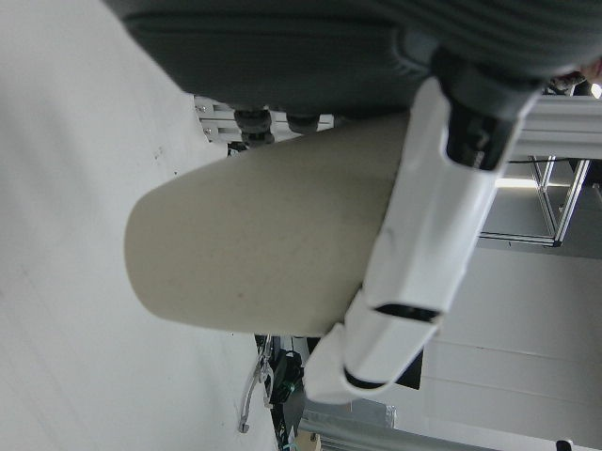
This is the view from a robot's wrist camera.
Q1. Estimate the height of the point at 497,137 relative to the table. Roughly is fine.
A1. 31 cm

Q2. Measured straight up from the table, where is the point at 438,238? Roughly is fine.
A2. 31 cm

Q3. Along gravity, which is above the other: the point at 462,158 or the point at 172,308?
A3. the point at 462,158

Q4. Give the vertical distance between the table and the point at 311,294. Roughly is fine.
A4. 28 cm

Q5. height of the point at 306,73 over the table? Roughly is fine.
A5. 28 cm

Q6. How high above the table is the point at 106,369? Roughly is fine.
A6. 0 cm

